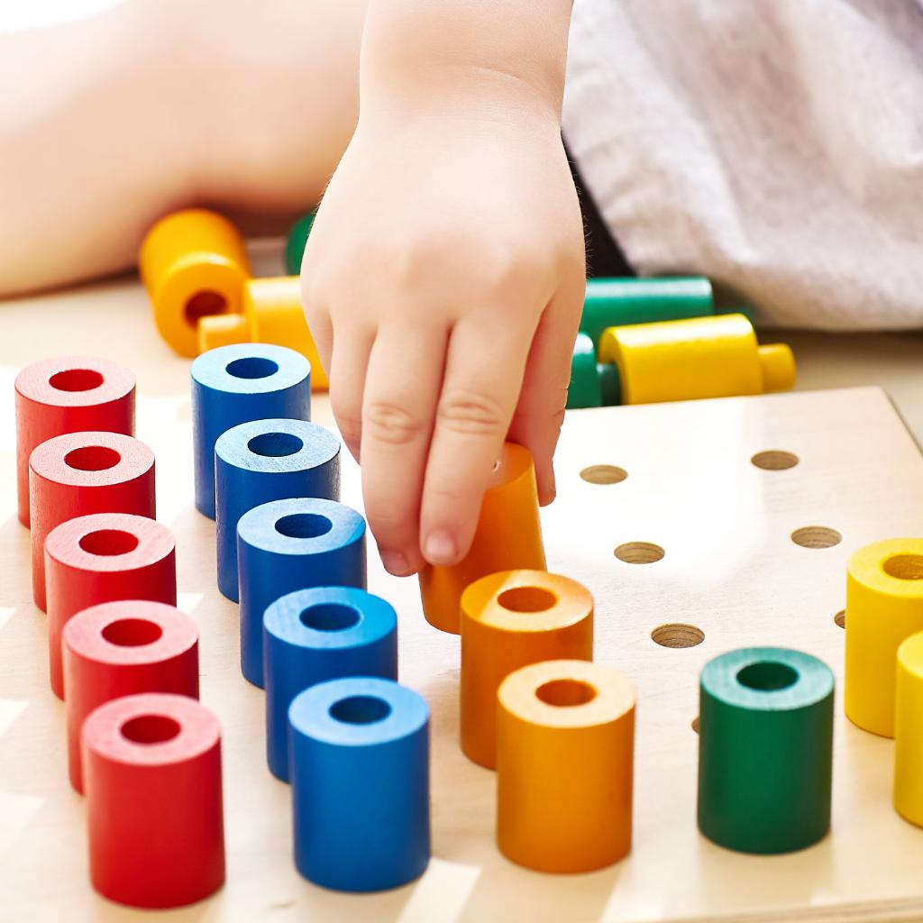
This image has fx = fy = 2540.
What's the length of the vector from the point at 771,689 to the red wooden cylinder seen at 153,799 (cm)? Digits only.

13.7

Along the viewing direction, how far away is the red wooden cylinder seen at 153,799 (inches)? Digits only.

20.3

